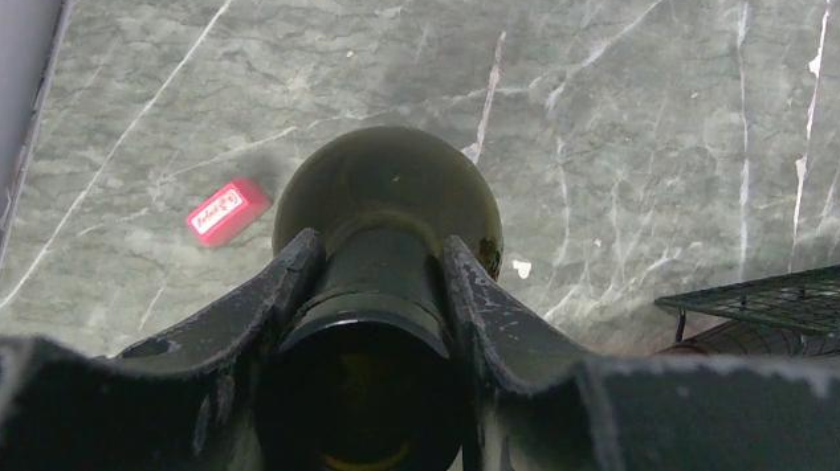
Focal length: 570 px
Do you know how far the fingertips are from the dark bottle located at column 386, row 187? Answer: 23 millimeters
